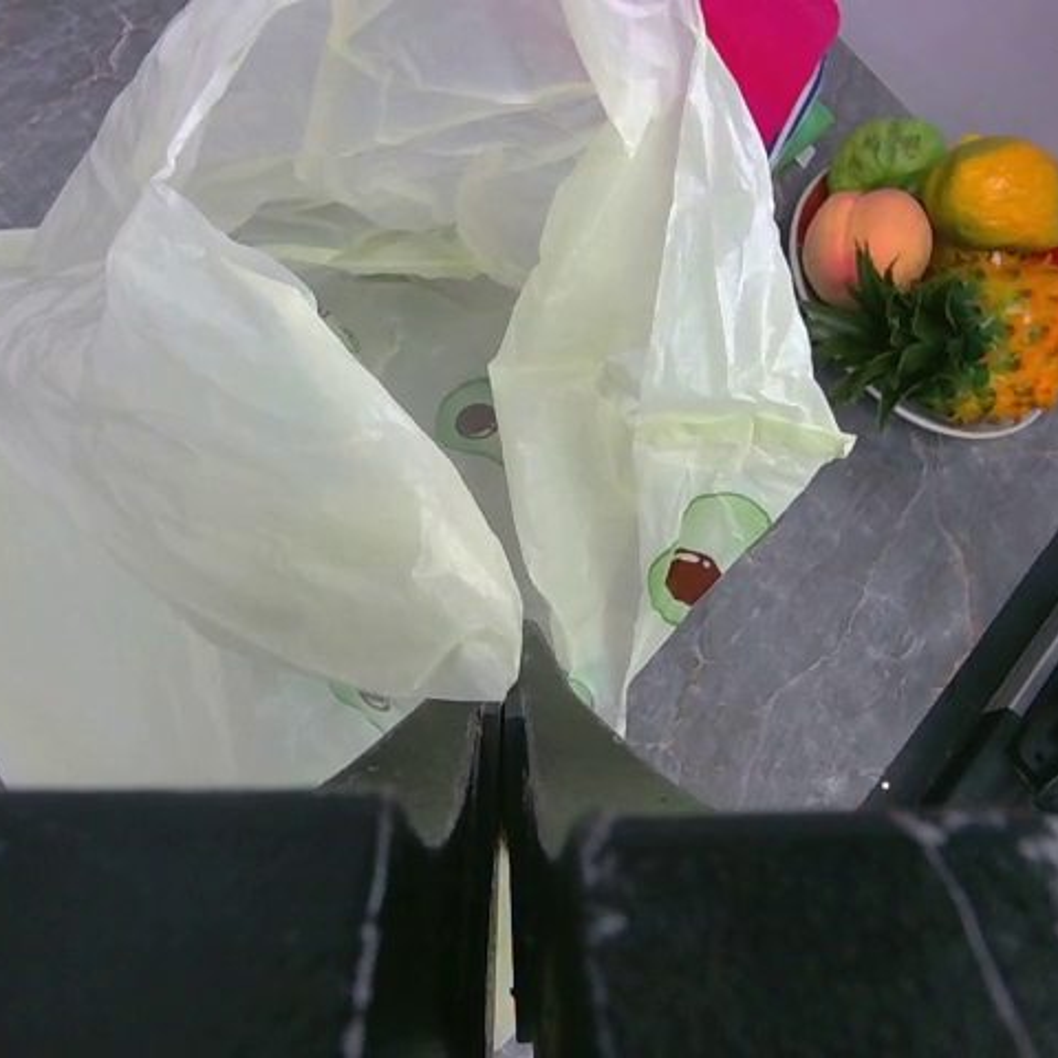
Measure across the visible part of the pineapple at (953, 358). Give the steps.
Real size ≈ 9.7 cm
Edges: (953, 256), (953, 422)
Size in pixels = 422 - 256 = 166 px
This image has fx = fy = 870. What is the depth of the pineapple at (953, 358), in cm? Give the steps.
Depth = focal length × real size / size in pixels = 870 × 9.7 / 166 = 50.8 cm
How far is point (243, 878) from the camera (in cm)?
3.2
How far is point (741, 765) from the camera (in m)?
0.45
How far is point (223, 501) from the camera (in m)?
0.12
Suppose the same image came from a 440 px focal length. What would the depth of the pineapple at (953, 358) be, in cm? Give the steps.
Depth = focal length × real size / size in pixels = 440 × 9.7 / 166 = 25.7 cm
